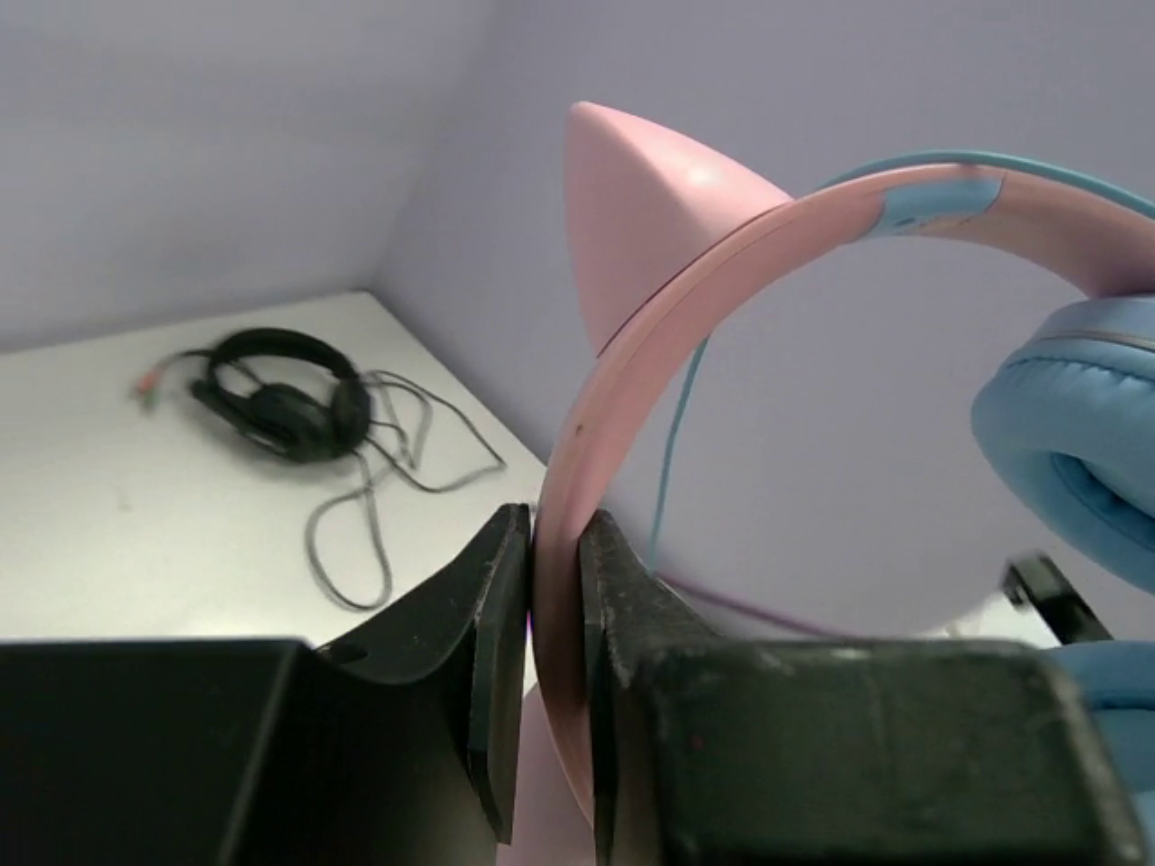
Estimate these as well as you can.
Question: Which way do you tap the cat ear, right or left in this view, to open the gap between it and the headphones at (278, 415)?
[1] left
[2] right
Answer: [2] right

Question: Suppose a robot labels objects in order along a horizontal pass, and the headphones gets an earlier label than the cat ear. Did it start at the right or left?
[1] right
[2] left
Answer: [2] left

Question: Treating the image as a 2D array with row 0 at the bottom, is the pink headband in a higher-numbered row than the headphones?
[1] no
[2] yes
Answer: [2] yes

